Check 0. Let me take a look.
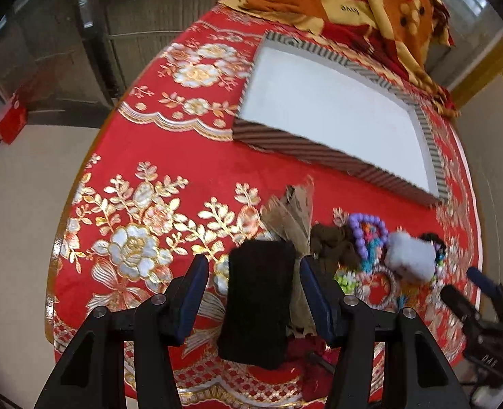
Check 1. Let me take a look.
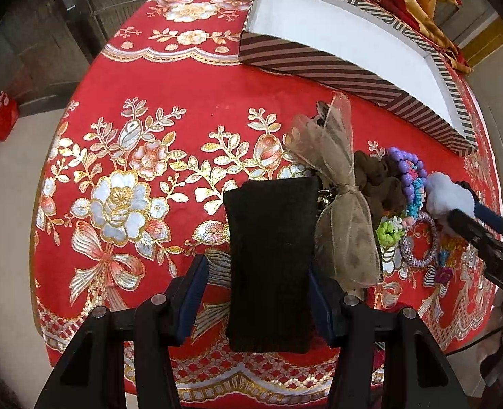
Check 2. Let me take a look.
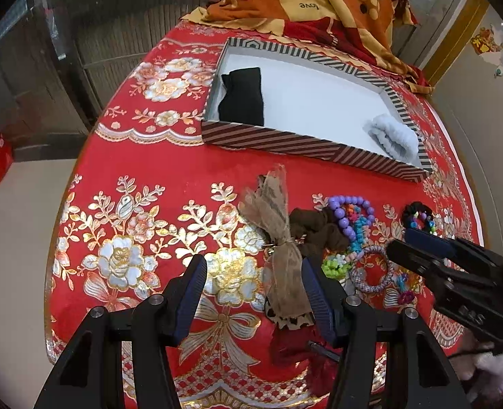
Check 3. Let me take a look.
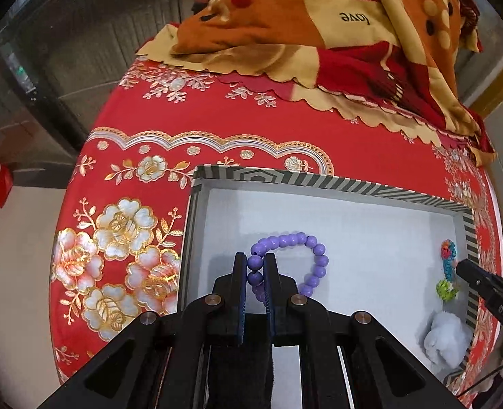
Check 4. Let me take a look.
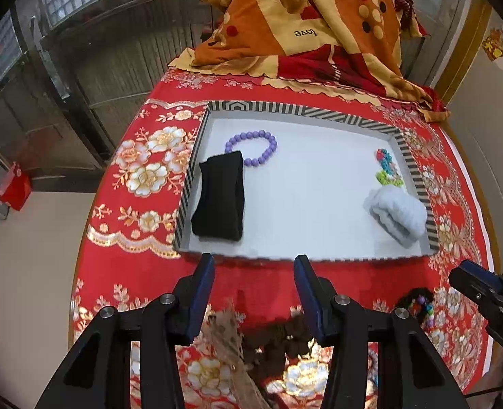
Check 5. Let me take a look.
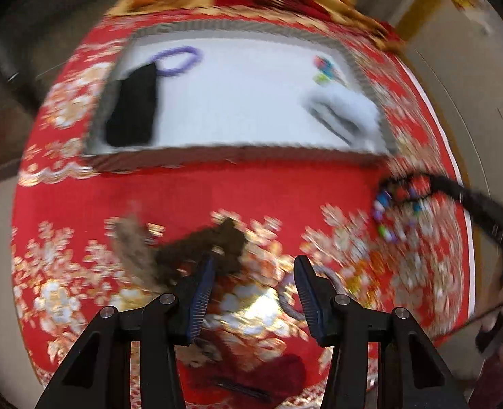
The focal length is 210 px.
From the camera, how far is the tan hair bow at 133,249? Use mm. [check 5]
131
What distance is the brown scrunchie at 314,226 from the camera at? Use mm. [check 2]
179
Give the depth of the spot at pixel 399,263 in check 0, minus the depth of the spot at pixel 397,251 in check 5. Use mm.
-27
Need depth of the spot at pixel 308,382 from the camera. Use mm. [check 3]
43
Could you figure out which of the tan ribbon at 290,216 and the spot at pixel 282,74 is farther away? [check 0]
spot at pixel 282,74
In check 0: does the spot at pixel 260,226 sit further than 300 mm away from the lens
No.
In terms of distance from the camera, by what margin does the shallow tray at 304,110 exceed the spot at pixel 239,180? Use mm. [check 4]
54
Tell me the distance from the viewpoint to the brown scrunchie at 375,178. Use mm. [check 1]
128
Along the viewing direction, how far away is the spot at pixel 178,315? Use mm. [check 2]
71
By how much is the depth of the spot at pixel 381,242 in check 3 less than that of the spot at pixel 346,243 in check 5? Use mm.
25
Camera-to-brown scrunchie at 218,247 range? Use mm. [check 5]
155
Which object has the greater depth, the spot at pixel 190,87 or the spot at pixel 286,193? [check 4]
spot at pixel 190,87
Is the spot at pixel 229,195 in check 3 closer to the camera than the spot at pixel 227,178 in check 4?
Yes.
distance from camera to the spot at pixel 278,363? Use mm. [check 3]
129
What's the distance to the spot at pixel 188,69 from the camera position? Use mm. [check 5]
216
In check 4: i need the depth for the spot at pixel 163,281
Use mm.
208
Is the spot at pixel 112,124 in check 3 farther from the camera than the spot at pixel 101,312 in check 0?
Yes.
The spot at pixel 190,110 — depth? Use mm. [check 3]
205
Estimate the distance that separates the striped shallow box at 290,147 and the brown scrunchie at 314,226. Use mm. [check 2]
89
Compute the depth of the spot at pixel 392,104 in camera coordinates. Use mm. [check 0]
311
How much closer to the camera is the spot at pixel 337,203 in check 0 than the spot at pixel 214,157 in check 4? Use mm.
34
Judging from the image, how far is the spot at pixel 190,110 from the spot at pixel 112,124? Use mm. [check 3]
91
